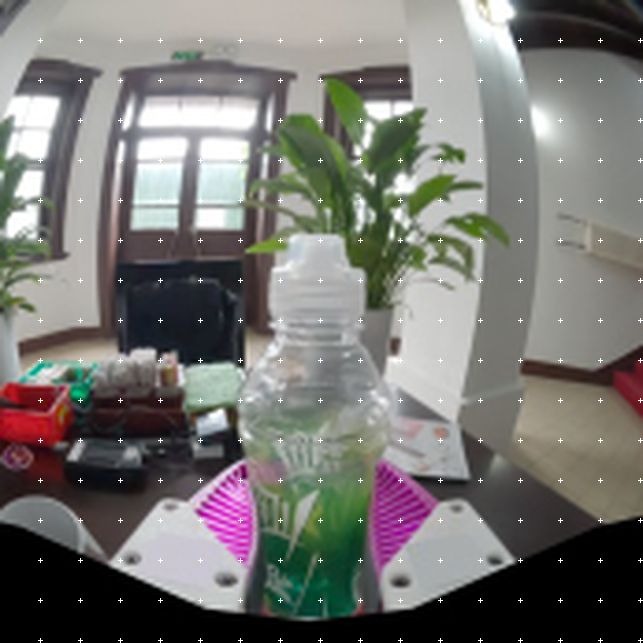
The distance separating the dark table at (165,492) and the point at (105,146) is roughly 138.7 inches.
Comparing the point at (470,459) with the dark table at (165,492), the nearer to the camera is the dark table at (165,492).
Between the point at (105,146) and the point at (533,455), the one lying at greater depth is the point at (105,146).
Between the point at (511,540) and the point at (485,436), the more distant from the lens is the point at (485,436).
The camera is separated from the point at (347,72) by 107.1 inches.
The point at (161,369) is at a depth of 16.8 inches.
